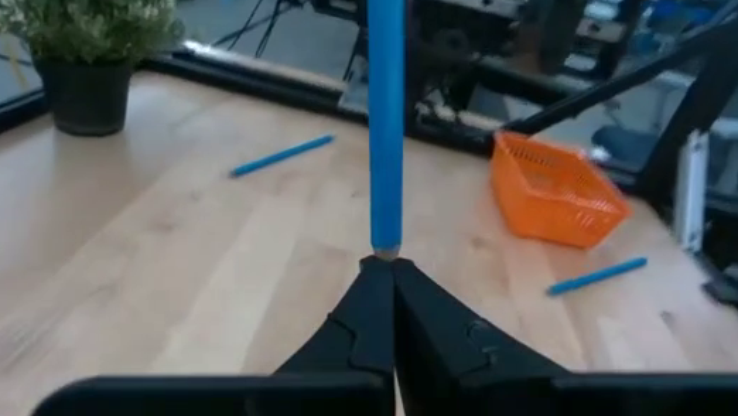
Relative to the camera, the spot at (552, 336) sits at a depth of 36.0 centimeters.
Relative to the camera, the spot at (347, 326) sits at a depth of 7.2 centimeters.
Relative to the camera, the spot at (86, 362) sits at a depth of 24.6 centimeters.
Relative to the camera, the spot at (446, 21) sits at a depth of 27.5 centimeters.
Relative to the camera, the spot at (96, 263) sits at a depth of 30.8 centimeters.
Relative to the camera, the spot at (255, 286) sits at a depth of 32.7 centimeters.
